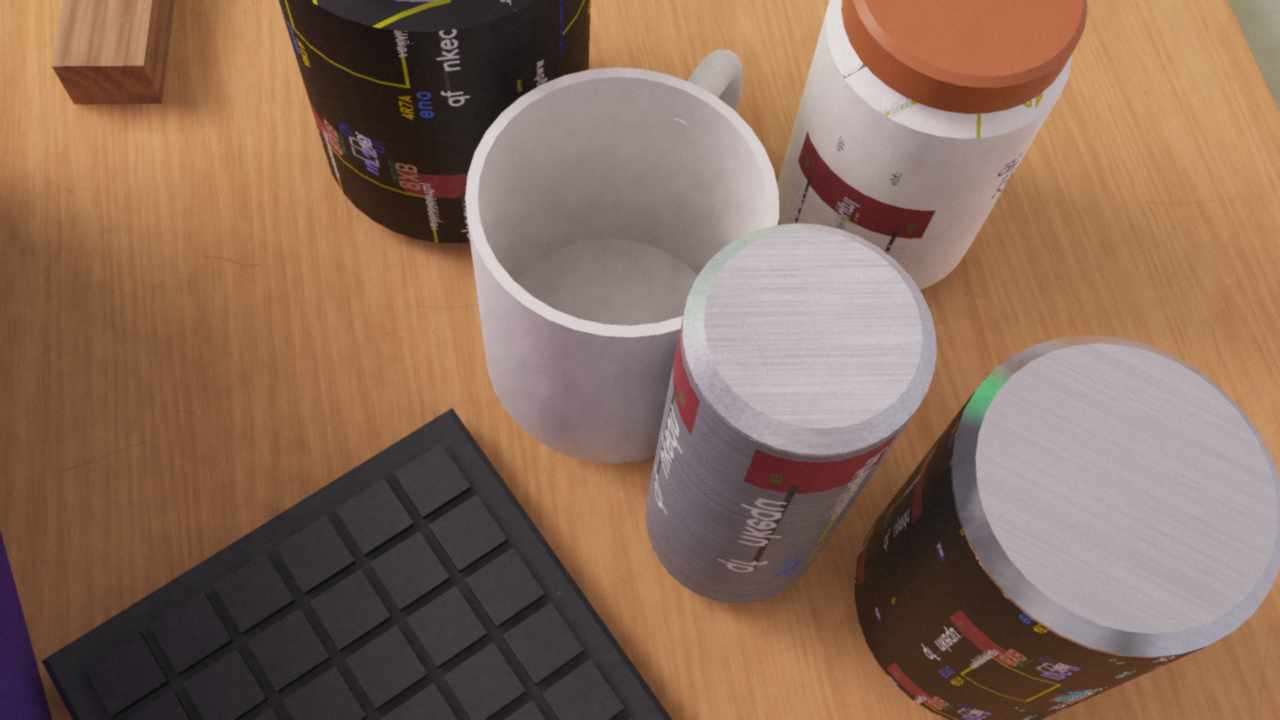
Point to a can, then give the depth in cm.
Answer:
(1069,534), 26.7 cm

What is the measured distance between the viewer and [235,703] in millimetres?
333

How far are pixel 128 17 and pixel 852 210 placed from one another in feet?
0.809

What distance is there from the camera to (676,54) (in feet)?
1.474

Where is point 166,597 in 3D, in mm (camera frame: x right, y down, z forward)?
(-130, 65, 346)

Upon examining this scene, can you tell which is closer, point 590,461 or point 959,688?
point 959,688

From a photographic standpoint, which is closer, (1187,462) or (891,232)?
(1187,462)

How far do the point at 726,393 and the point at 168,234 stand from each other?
0.236 meters

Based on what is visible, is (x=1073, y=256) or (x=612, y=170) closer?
(x=612, y=170)

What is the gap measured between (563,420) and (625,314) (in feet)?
0.181

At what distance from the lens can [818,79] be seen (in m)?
0.349

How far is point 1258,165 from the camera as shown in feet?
1.455

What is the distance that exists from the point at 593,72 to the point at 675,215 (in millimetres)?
67

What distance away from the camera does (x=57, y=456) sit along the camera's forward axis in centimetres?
37.5

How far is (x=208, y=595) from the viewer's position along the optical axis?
0.347 metres

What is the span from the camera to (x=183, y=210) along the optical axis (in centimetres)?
41.2

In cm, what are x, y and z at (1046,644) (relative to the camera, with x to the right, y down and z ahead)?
(8.7, 6.1, 27.0)

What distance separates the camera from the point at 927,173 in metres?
0.342
